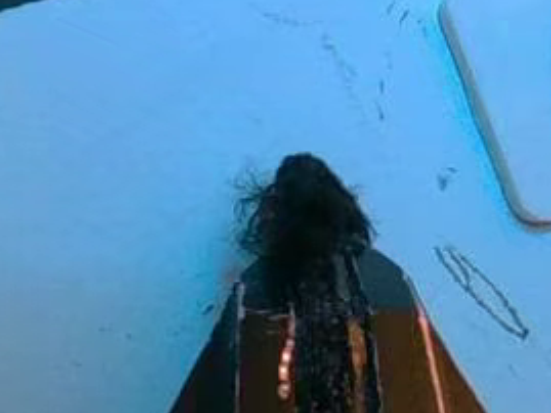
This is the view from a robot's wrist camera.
The camera is separated from the surface at (310, 297) by 9.2 cm.
The white mounting plate near (549, 117) sits 13.7 cm from the camera.
The depth of the surface at (433, 246) is 13.2 cm.
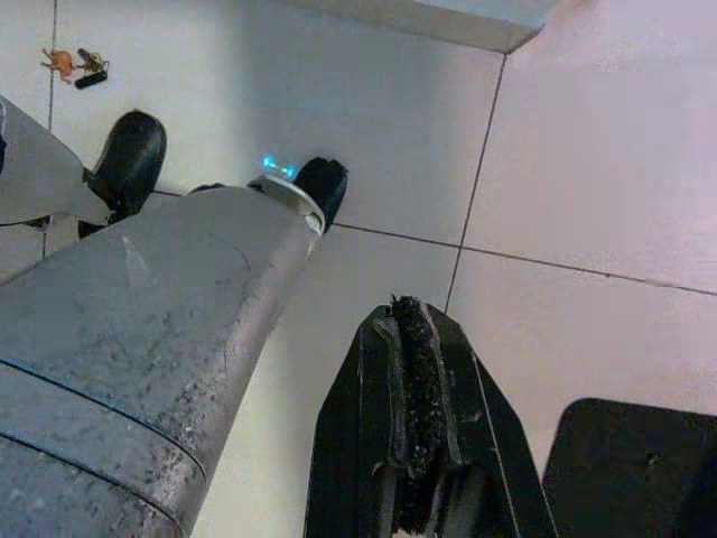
The camera is separated from the surface at (208, 147) by 61.4 cm.
The surface at (352, 34) sits 59.5 cm from the camera.
The depth of the surface at (382, 253) is 65.6 cm.
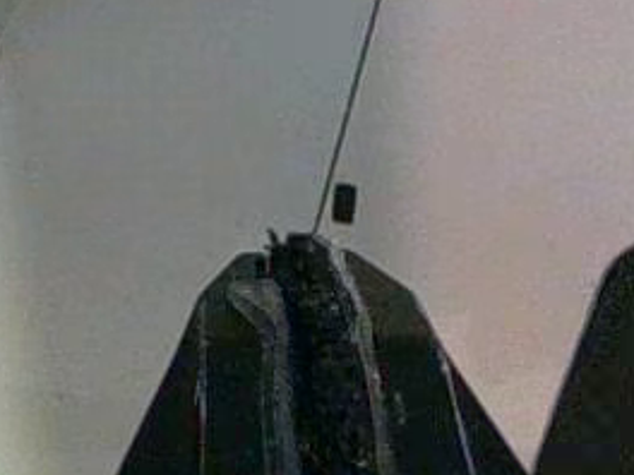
The camera is separated from the surface at (327, 341) by 8.7 cm.
The surface at (20, 401) sits 70.7 cm from the camera.
The depth of the surface at (443, 231) is 69.8 cm.
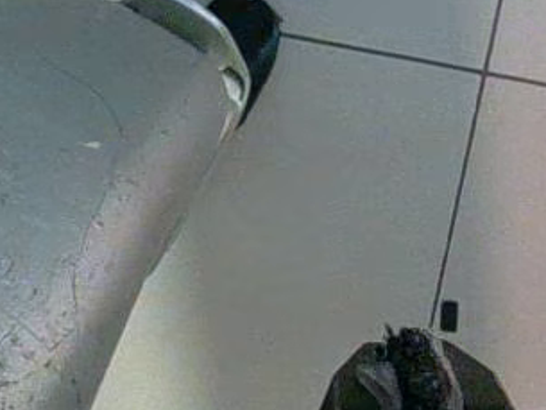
The camera is separated from the surface at (403, 129) by 63.2 cm.
The surface at (260, 11) sits 59.2 cm from the camera.
The depth of the surface at (516, 174) is 63.1 cm.
